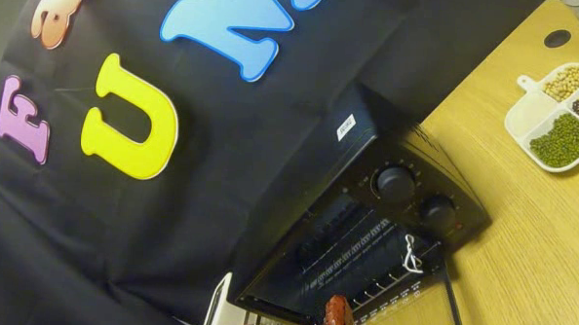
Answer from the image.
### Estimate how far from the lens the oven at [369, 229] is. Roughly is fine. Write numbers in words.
Four hundred forty-seven millimetres.

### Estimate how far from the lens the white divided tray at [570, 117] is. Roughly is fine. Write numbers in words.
Two hundred thirty-nine millimetres.

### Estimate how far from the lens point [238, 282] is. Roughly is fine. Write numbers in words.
Three hundred eighty-five millimetres.

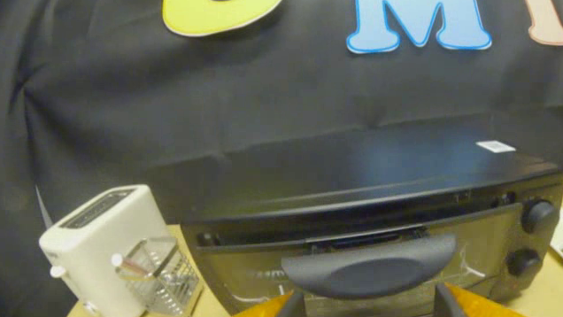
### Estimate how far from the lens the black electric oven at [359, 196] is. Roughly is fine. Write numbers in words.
Two hundred eight millimetres.

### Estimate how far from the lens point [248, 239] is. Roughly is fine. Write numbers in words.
Two hundred twenty-two millimetres.

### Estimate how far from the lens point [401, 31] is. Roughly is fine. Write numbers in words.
Five hundred seventeen millimetres.

